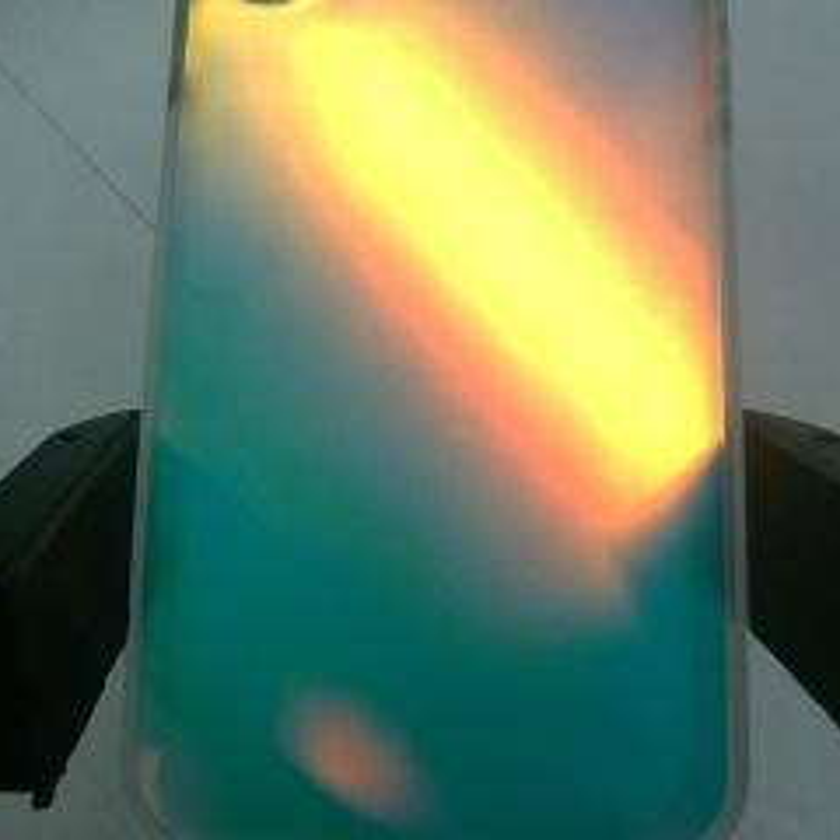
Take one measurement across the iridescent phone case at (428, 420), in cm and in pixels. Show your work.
True span ≈ 6.4 cm
Edges: (145, 420), (740, 420)
Span in the image = 740 - 145 = 595 px
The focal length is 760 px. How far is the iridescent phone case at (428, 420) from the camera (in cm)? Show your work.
Depth = focal length · true span / span in the image = 760 · 6.4 / 595 = 8.2 cm
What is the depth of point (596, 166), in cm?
8.4
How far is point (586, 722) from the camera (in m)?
0.077
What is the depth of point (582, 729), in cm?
7.7
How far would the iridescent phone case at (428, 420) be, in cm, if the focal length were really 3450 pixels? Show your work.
Depth = focal length · true span / span in the image = 3450 · 6.4 / 595 = 37.1 cm
